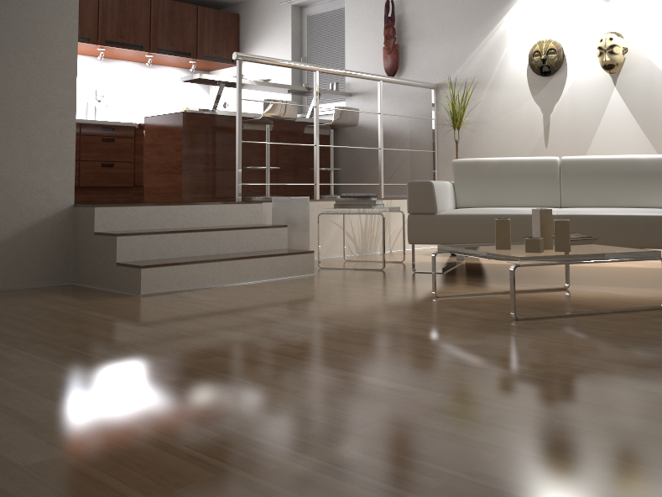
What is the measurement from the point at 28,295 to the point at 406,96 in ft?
13.7

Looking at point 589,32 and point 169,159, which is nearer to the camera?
point 589,32

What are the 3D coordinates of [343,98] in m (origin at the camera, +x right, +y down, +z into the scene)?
(0.13, -1.59, 7.71)

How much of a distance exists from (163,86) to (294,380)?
7.23 m

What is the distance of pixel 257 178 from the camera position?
6848 millimetres

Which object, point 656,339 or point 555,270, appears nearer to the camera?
point 656,339

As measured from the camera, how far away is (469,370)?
2220mm

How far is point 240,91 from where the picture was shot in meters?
5.08

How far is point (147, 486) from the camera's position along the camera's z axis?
4.60ft

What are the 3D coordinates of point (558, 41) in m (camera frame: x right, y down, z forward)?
(1.85, -1.66, 5.77)

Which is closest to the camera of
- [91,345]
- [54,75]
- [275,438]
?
[275,438]

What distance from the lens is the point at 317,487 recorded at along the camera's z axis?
4.57ft

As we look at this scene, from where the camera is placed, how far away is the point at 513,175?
16.3 ft

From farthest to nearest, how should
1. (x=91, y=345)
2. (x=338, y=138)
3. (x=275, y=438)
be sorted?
(x=338, y=138)
(x=91, y=345)
(x=275, y=438)

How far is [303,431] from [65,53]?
325 centimetres

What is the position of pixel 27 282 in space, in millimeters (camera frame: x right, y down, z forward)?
(-1668, 179, 4125)

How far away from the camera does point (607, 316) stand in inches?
122

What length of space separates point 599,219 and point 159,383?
9.61ft

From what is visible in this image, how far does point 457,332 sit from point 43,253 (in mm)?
2514

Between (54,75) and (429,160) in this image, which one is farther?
(429,160)

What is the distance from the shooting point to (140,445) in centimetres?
161

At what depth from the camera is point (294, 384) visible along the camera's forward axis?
208cm

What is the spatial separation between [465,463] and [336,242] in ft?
14.3
